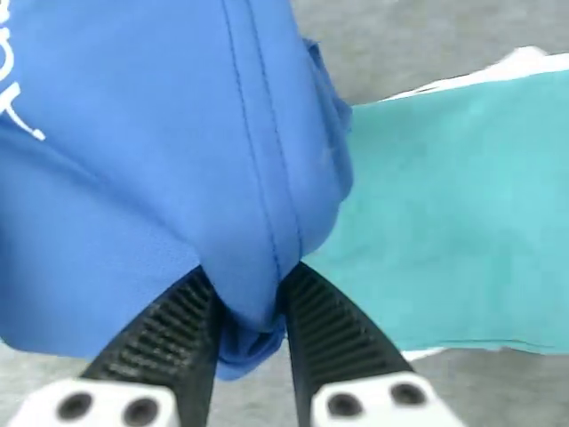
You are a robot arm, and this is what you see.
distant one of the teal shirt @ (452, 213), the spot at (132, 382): teal shirt @ (452, 213)
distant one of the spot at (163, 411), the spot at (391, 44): spot at (391, 44)
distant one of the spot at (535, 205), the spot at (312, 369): spot at (535, 205)
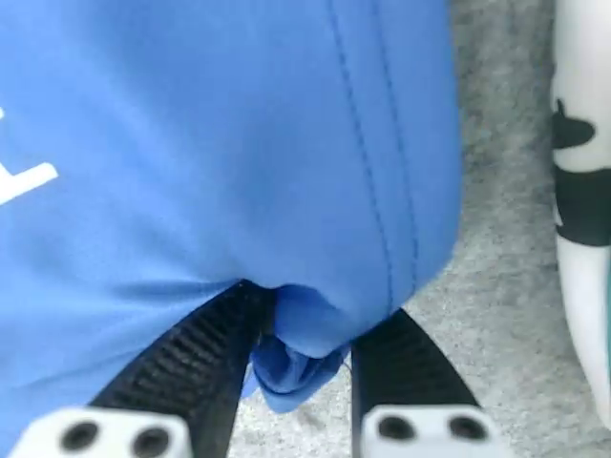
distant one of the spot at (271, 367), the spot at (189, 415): spot at (271, 367)
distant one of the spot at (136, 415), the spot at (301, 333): spot at (301, 333)
